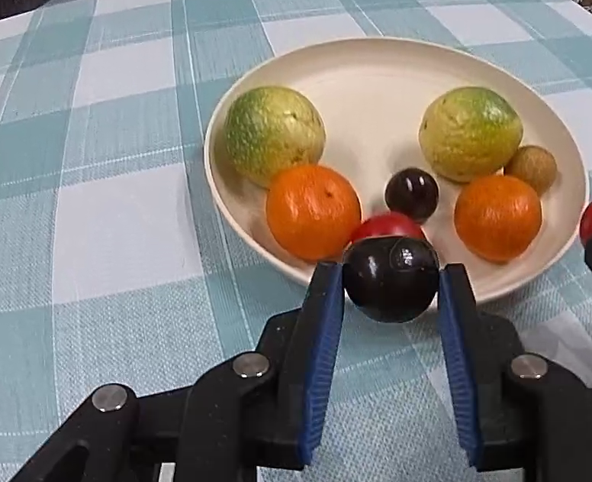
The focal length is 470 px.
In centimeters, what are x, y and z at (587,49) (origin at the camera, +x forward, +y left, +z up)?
(39.3, -30.3, 19.5)

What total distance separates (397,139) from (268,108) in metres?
0.10

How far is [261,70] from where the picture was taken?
30.3cm

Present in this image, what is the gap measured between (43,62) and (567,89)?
487 millimetres

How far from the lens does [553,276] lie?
23.7 cm

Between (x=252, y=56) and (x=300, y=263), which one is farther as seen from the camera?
(x=252, y=56)

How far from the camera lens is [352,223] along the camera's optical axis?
0.747 ft

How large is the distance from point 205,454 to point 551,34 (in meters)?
0.51

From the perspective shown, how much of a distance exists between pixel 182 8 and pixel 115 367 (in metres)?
0.36

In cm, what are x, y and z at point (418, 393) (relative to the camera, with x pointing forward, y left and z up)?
(20.4, -5.3, -7.2)

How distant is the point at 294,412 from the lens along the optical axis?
79 millimetres

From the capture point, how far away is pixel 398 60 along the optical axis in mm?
332

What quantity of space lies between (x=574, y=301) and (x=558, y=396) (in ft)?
0.63

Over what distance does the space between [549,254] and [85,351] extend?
0.24m

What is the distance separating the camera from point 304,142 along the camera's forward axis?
239 mm

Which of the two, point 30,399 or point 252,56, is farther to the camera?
point 252,56

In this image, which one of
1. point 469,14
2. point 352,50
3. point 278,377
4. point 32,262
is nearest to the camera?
point 278,377

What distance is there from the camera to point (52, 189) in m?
0.28

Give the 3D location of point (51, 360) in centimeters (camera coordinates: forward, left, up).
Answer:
(21.3, 12.7, -6.6)

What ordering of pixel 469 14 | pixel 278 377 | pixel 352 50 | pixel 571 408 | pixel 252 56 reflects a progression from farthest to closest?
pixel 469 14 > pixel 252 56 > pixel 352 50 > pixel 278 377 > pixel 571 408

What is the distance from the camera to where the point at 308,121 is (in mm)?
242

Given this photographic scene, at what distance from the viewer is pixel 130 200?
276 mm

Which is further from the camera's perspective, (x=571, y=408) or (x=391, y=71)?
(x=391, y=71)
